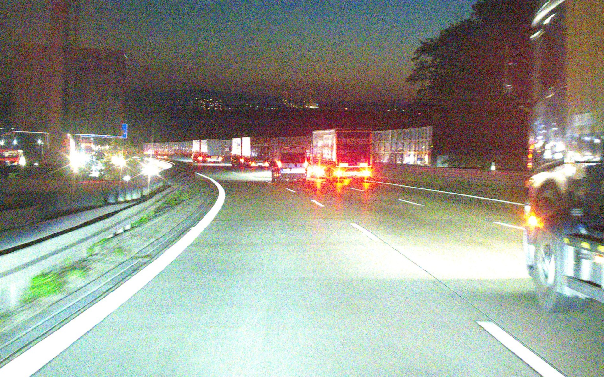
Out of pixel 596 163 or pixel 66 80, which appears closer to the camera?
pixel 596 163

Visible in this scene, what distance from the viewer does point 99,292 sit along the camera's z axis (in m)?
13.3

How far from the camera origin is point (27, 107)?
2264 centimetres

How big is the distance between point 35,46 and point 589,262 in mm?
15677

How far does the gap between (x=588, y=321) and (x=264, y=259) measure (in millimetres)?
8602

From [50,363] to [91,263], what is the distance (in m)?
8.43

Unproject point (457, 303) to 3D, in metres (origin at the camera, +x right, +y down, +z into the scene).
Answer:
(1.76, 1.32, 12.02)

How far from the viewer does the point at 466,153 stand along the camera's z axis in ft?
262

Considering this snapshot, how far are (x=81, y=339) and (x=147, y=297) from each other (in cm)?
305

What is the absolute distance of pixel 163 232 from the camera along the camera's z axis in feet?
79.8

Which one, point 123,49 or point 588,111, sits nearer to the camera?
point 588,111

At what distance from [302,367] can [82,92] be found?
14.4 m

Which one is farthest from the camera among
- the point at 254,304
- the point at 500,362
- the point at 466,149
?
the point at 466,149

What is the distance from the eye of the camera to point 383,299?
12465 millimetres

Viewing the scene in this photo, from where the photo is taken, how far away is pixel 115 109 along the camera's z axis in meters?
22.7

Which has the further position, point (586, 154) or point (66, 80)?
point (66, 80)

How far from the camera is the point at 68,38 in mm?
21377

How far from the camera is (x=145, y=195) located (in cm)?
2542

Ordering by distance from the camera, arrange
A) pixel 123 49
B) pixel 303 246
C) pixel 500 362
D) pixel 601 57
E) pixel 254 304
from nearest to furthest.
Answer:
pixel 500 362, pixel 601 57, pixel 254 304, pixel 303 246, pixel 123 49

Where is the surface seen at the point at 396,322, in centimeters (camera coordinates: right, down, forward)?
(95, 135, 1065)

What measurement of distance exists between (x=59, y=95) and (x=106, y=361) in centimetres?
1371

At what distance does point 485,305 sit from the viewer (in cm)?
1195

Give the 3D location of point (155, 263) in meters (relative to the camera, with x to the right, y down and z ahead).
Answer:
(-2.32, 1.26, 17.29)
